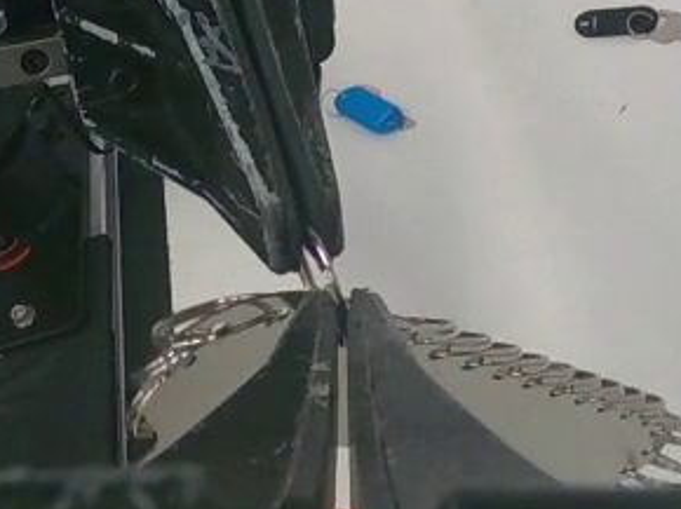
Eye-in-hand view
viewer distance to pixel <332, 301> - 14.2 cm
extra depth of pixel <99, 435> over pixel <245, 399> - 37.3 cm
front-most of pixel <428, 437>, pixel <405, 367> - pixel <428, 437>
